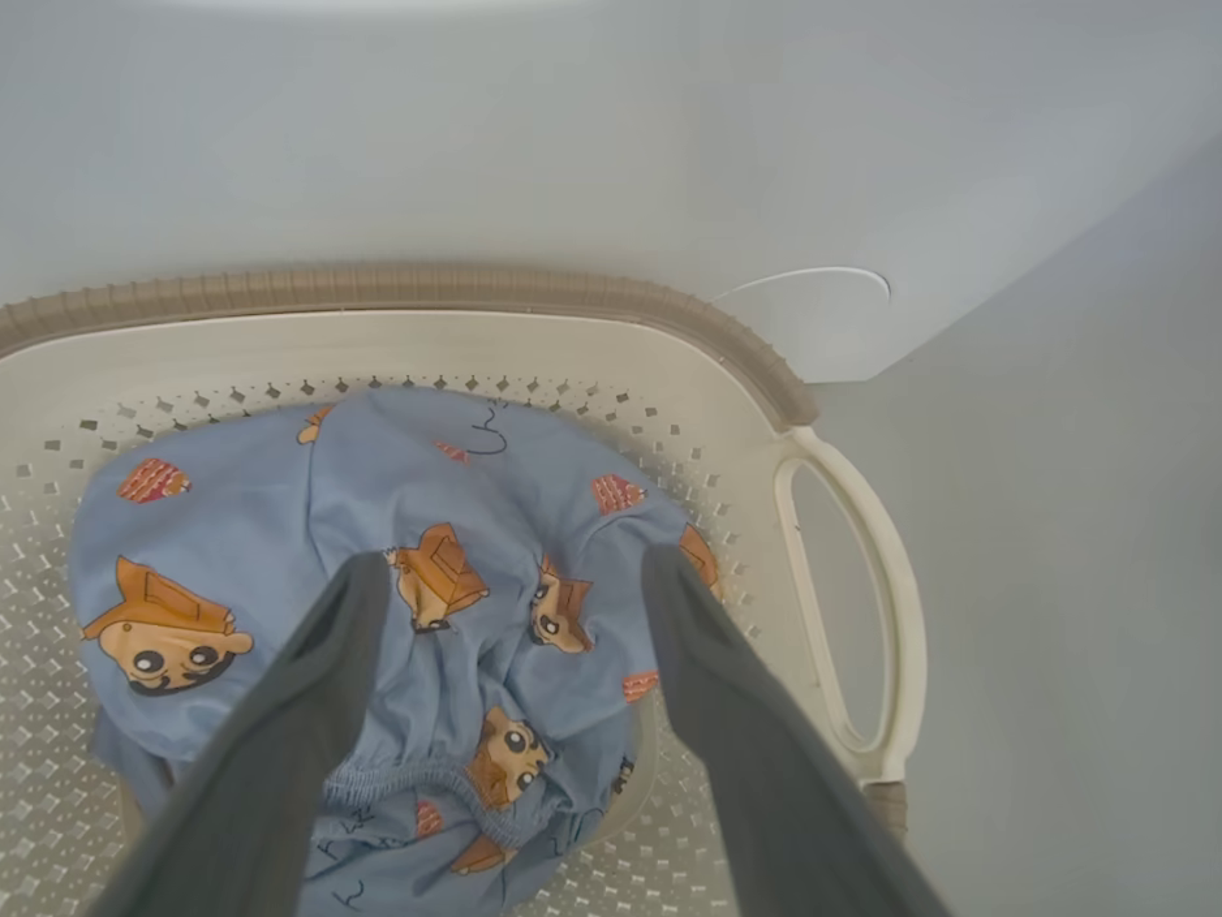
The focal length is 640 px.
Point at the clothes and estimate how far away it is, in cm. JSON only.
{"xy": [325, 521], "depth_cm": 19.9}
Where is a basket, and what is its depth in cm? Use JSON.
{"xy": [325, 289], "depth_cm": 20.1}
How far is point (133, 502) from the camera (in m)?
0.21
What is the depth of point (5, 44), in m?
0.12
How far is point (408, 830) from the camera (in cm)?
21.6
